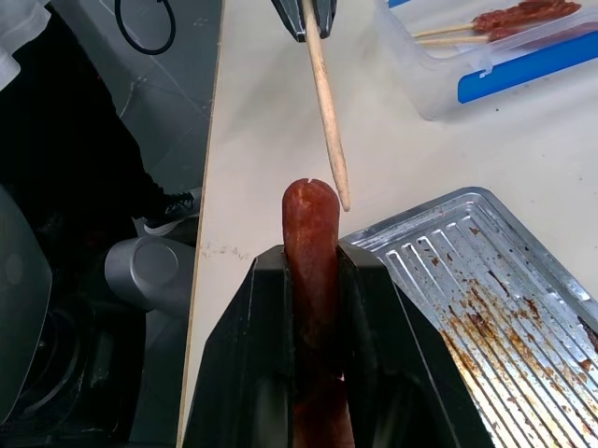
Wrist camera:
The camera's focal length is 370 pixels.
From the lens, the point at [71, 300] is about 0.36 m away.
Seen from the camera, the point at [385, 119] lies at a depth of 0.34 m.
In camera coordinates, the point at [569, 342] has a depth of 0.20 m.
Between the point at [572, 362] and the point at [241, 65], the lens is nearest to the point at [572, 362].
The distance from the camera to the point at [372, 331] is 0.06 m.
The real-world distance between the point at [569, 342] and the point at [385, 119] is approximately 0.22 m.
